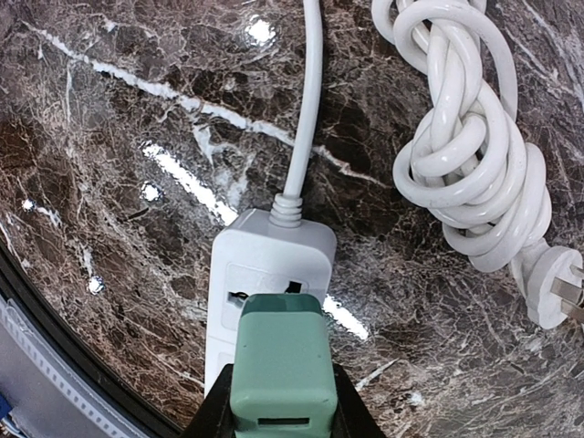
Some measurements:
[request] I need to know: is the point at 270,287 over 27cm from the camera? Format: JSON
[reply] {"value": false}
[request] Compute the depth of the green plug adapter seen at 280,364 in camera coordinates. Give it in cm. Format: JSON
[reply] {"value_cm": 7.3}
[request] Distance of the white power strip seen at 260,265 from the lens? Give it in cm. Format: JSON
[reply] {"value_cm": 12.1}
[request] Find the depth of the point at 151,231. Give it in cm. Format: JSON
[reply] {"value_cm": 16.5}
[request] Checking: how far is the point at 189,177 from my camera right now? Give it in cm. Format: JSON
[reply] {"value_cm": 15.1}
